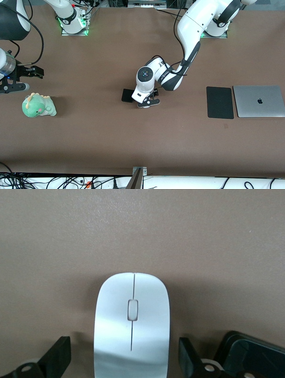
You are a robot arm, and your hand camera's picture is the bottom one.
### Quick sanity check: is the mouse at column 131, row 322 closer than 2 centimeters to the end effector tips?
no

